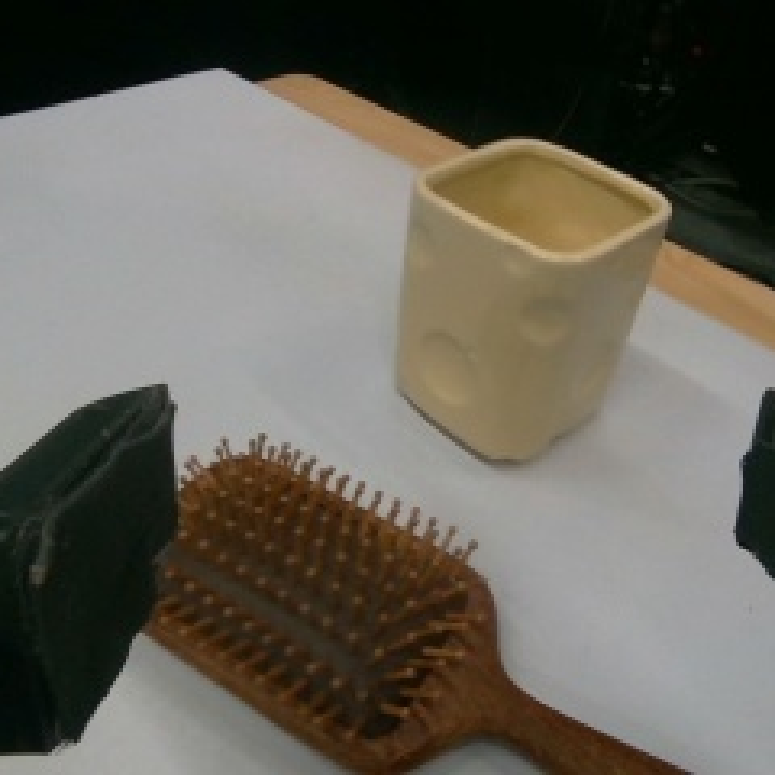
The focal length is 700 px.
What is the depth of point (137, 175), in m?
0.48
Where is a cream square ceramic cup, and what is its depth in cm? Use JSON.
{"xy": [495, 234], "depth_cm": 24.3}
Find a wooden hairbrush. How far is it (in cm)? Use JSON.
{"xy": [327, 608], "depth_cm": 22.5}
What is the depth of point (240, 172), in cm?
49.7
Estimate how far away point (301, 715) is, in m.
0.21
